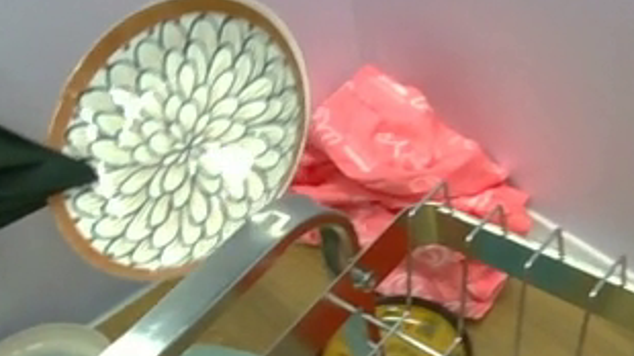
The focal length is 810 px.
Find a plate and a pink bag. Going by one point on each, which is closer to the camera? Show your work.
Plate: pixel (183, 109), depth ≈ 57.0 cm
Pink bag: pixel (379, 150), depth ≈ 79.8 cm
Depths: 57.0 < 79.8
Closer to the camera: plate
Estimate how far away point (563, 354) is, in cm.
76.0
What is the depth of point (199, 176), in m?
0.56
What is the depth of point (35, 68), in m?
0.73
